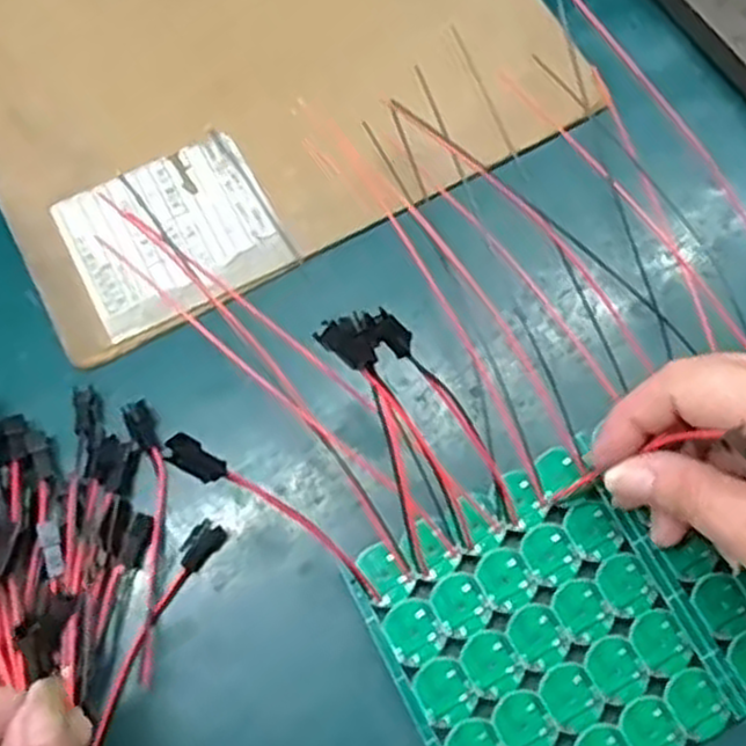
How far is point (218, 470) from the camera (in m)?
0.277
